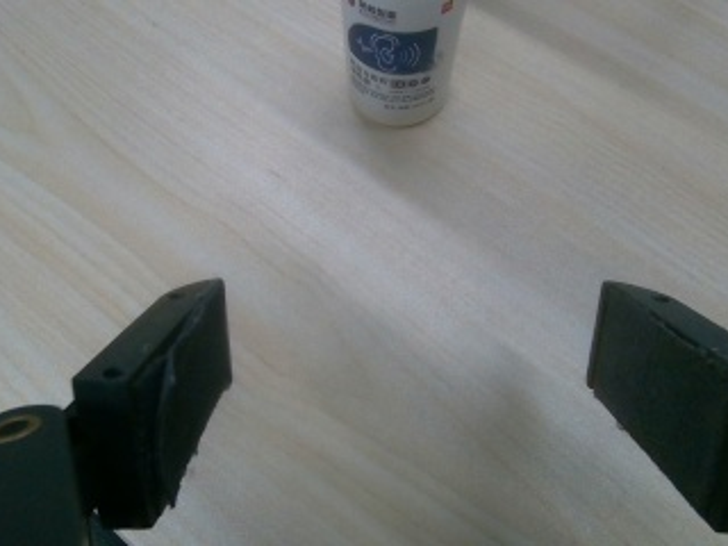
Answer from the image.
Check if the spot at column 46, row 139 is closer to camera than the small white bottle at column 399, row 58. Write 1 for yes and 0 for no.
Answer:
0
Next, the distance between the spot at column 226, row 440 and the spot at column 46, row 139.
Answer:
~10.7 centimetres
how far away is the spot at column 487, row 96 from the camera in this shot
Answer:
~15.1 centimetres
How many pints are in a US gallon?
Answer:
8 pints
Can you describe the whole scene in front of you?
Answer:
A light wood-grain surface fills the view, with soft shadows across it. A white bottle with a dark blue panel showing an ear drawing stands at the top, its upper part cut off by the frame. Two black gripper fingers reach in from the lower left and right, with nothing between them.
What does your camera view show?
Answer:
It shows a white bottle with a blue label panel standing on a pale wood-grain surface, with two dark gripper fingers in the foreground.
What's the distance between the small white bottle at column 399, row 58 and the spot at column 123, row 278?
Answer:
~9.3 centimetres
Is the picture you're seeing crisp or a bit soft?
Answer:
A bit soft and grainy
